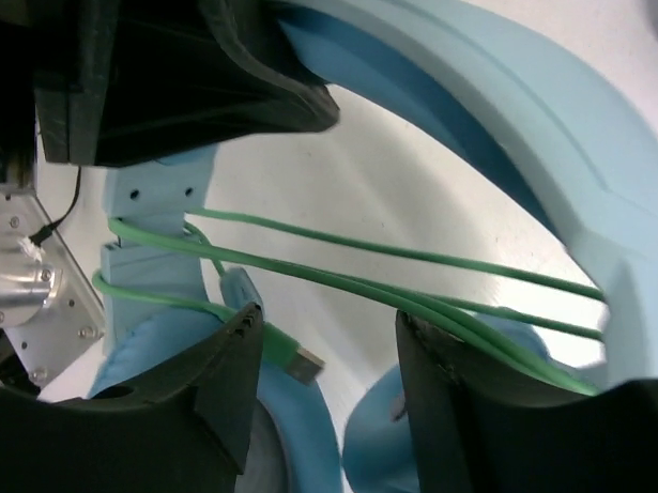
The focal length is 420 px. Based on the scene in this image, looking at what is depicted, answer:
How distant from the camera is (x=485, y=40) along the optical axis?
0.218 ft

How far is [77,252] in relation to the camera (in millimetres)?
368

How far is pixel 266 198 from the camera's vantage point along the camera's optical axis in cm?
33.0

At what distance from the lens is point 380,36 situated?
0.07 m

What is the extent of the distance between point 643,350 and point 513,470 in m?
0.04

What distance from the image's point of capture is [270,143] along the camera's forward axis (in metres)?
0.33

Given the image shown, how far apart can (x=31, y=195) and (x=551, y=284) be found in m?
0.44

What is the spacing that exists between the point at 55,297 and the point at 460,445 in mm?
384

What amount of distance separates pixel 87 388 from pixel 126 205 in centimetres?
27.3

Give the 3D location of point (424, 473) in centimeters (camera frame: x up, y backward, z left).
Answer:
(-5.7, -10.4, -2.4)

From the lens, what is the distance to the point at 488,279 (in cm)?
28.8

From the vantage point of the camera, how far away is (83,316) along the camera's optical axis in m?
0.35

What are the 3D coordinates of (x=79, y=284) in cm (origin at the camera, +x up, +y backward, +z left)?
(-3.3, -36.2, 21.4)

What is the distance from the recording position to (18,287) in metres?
0.35

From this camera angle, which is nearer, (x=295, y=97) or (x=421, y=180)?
(x=295, y=97)

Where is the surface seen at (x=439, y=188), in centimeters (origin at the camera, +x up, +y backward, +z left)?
(4.1, -30.0, -7.9)

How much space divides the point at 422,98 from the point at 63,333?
0.38m

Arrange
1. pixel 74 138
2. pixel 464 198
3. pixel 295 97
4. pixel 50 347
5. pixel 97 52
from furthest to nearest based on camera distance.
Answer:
pixel 50 347 → pixel 464 198 → pixel 295 97 → pixel 74 138 → pixel 97 52

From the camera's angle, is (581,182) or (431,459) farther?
(431,459)

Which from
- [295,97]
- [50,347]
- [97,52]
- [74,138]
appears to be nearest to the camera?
[97,52]

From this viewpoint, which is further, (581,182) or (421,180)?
(421,180)

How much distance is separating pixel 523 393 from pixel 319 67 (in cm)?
7.5

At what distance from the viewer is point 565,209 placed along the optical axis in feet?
0.21
